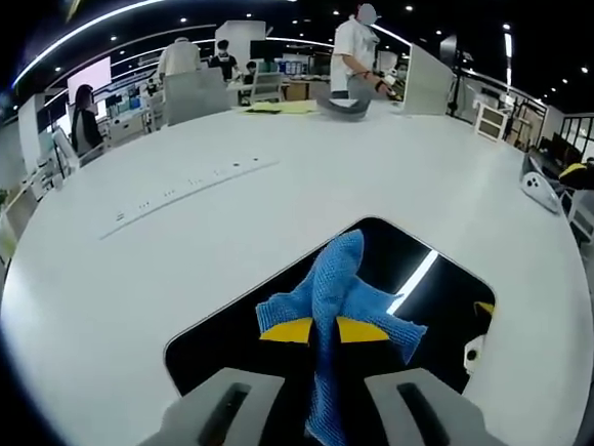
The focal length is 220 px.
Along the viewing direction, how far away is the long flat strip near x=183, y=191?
approx. 272 millimeters
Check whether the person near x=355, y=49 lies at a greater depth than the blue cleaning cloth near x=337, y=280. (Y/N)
Y
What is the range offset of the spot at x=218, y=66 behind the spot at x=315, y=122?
approx. 2406 millimeters
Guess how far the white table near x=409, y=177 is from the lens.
approx. 298 millimeters
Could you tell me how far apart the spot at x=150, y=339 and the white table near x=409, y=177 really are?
approx. 371 millimeters
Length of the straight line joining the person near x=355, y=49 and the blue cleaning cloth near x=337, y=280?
approx. 1548 millimeters
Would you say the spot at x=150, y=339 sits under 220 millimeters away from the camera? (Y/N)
Y
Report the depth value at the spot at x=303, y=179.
approx. 285 millimeters
